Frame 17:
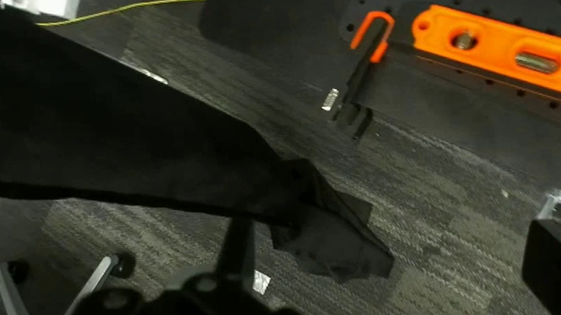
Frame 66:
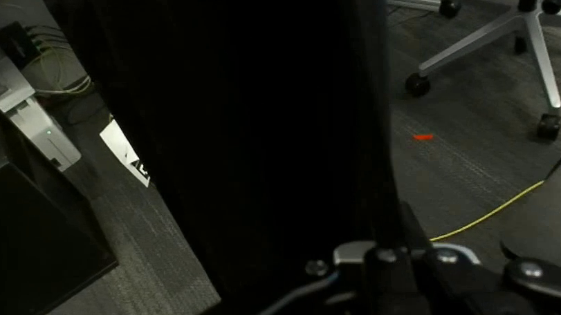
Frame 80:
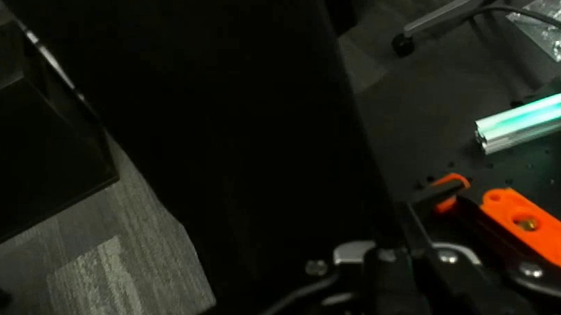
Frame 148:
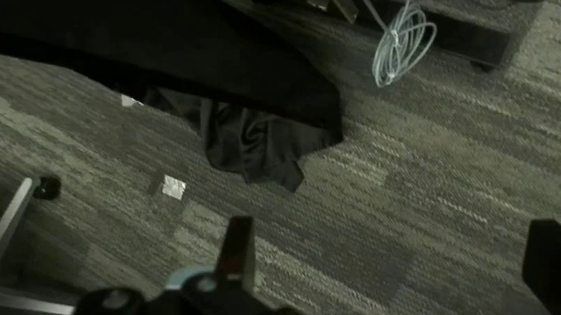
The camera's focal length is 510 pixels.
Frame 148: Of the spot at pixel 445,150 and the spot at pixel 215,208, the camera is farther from the spot at pixel 215,208.
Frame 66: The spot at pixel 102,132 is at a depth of 1.903 meters.
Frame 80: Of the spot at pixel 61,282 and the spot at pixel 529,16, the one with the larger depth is the spot at pixel 61,282.
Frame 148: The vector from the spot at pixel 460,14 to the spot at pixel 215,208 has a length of 0.764 meters.
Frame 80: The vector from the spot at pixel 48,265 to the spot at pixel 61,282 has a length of 0.093 meters.
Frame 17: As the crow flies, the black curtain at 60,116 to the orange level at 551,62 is 0.389 meters.
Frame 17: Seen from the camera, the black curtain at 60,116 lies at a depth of 0.425 meters.
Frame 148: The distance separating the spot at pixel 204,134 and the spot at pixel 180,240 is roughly 0.310 meters.
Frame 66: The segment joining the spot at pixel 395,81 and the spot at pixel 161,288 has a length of 0.998 meters.
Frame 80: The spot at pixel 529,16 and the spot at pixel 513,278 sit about 0.569 meters from each other.
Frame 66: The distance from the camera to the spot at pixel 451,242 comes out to 1.284 meters.
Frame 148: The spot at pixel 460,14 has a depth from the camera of 1.128 meters.
